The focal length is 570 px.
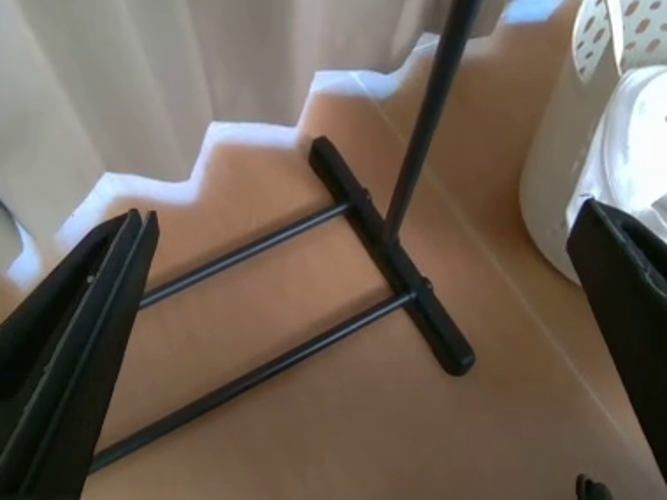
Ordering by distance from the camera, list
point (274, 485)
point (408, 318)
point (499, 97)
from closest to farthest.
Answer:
point (274, 485) < point (408, 318) < point (499, 97)

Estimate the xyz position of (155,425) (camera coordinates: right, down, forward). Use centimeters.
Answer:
(-22.3, 22.0, 71.2)

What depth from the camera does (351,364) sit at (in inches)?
30.87

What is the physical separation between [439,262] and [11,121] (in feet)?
1.963

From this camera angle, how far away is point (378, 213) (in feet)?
2.824

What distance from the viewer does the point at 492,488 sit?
0.720m

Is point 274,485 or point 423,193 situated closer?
point 274,485

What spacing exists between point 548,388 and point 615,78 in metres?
0.420

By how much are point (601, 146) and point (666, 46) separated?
39.6 cm

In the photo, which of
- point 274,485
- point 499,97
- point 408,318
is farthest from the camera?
point 499,97

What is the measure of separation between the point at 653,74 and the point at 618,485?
504 mm

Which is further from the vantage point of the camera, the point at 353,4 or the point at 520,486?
the point at 353,4

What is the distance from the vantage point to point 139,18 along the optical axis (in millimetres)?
647

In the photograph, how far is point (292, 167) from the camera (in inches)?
36.58

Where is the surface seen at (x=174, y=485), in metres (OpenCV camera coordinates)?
(-0.195, 0.289, 0.699)

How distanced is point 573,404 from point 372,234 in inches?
14.07

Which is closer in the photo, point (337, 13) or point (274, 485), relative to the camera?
point (274, 485)

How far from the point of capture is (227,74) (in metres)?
0.838

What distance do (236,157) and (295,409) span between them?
0.419m

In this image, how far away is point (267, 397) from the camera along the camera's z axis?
0.757 meters

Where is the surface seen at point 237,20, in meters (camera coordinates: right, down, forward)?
(-0.126, -0.302, 0.749)

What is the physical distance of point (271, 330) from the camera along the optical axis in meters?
0.797

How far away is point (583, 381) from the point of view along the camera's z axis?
2.597 ft
